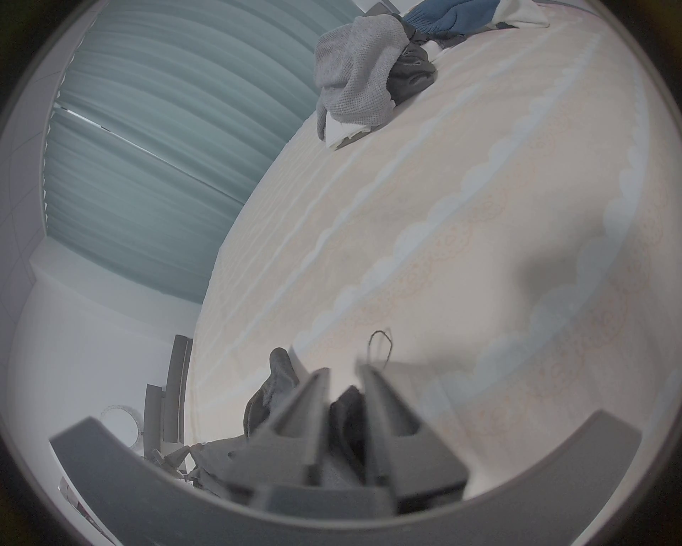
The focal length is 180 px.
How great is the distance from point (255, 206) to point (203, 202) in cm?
108.6

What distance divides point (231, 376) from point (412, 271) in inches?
11.91

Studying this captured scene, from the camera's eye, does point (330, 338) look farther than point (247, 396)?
No

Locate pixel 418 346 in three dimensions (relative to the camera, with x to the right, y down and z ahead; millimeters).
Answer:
(39, 36, 83)

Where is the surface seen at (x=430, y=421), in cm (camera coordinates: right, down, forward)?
(4.1, 6.8, 6.4)

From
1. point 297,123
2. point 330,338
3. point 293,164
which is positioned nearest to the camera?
point 330,338

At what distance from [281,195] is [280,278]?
25.6 centimetres

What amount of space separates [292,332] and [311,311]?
31mm

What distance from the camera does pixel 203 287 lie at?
1948 mm

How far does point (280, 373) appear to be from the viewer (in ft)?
0.414

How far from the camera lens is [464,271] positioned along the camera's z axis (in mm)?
80

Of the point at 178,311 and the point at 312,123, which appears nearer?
the point at 312,123

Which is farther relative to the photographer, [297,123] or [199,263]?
[199,263]

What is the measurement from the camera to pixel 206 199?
1.245 m

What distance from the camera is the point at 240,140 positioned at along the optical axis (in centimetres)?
103.1

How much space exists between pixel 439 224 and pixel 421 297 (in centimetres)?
4.5

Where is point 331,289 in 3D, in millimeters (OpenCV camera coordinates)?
(-7, 13, 144)

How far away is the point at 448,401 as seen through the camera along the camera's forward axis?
0.207ft

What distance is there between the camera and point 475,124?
9.6 cm

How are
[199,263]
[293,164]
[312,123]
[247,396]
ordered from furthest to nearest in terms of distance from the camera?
[199,263], [312,123], [293,164], [247,396]

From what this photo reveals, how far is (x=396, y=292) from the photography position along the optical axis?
103mm

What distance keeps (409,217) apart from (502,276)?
68 mm

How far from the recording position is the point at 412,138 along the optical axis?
141 millimetres
